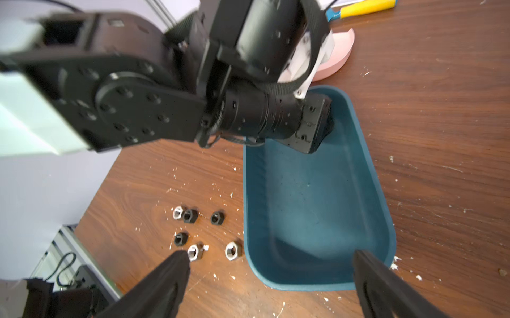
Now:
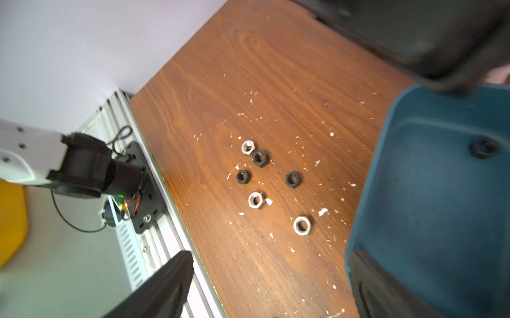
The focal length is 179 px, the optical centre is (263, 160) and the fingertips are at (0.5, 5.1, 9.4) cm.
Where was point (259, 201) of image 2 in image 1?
[196, 251]
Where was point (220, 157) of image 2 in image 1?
[160, 233]
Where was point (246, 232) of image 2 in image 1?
[195, 286]
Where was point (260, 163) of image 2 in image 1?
[189, 219]
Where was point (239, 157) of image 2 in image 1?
[175, 224]
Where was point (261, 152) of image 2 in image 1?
[187, 210]
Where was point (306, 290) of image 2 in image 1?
[253, 306]
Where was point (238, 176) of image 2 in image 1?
[176, 240]
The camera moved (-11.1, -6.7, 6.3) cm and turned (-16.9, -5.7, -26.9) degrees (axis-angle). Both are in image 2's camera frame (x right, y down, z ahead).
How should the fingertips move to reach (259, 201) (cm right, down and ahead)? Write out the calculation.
In image 1: (196, 251)
Lens distortion: small
Without the rotation = (196, 251) rotated by (16.9, 5.7, 26.9) degrees = (201, 161)
Parallax in x = 201 - 259 = -58 px
Pixels from centre = 201 - 263 = -62 px
Depth = (focal length * move right - pixels from centre * move ahead) / parallax = (179 * (-11.1) - (-62) * 6.3) / (-58) = (-1986.9 - (-390.6)) / (-58) = -1596.3 / (-58) = 27.5 cm
Right of the camera: about -0.6 cm
Down from the camera: about 5.9 cm
Offset = (right, down, depth) - fingertips = (-0.6, 5.9, 27.5) - (0.5, 5.1, 9.4) = (-1.1, 0.8, 18.1) cm
Between the fingers? no
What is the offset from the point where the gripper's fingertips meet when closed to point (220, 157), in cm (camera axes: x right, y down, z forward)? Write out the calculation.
In image 1: (160, 233)
Lens distortion: small
Without the rotation = (160, 233) rotated by (16.9, 5.7, 26.9) degrees = (177, 131)
Parallax in x = 177 - 220 = -43 px
Pixels from centre = 177 - 263 = -86 px
Depth = (focal length * move right - pixels from centre * move ahead) / parallax = (179 * (-11.1) - (-86) * 6.3) / (-43) = (-1986.9 - (-541.8)) / (-43) = -1445.1 / (-43) = 33.6 cm
Right of the camera = (x - centre x) * depth / focal length = (220 - 263) * 33.6 / 179 = -8.1 cm
Down from the camera = (y - centre y) * depth / focal length = (157 - 160) * 33.6 / 179 = -0.6 cm
Offset = (right, down, depth) - fingertips = (-8.1, -0.6, 33.6) - (0.5, 5.1, 9.4) = (-8.6, -5.7, 24.2) cm
Between the fingers? no
